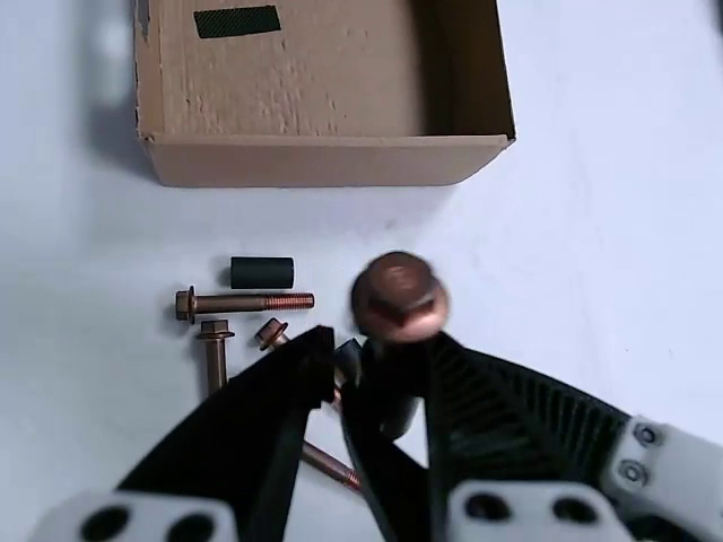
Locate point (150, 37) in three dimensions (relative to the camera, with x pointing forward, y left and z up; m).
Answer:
(0.281, 0.115, 0.127)

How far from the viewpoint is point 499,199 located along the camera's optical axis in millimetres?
341

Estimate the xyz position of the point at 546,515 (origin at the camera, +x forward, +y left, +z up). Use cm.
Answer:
(7.3, -2.6, -3.5)

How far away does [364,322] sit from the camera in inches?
4.16

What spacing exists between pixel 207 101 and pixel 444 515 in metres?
0.279

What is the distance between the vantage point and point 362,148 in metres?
0.250

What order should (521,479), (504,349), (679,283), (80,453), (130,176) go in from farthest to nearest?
(679,283) → (504,349) → (130,176) → (80,453) → (521,479)

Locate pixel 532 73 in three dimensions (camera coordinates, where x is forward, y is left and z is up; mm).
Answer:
(368, -123, 141)

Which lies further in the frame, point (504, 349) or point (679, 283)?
point (679, 283)

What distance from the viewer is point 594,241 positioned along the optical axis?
354 millimetres

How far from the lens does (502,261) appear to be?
33.2 cm

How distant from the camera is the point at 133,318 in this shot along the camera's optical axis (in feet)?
0.878

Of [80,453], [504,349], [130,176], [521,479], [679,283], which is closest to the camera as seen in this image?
[521,479]

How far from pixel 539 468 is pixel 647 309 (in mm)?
319

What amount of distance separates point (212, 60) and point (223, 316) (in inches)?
5.99

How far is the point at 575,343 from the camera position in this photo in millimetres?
334

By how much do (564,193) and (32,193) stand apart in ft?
1.064

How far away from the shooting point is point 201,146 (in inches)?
9.30

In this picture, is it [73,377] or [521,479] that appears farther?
[73,377]

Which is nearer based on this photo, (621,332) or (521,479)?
(521,479)

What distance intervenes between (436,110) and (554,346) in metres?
0.171

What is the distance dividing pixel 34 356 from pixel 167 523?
22.6 cm

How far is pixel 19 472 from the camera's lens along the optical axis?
0.793 feet
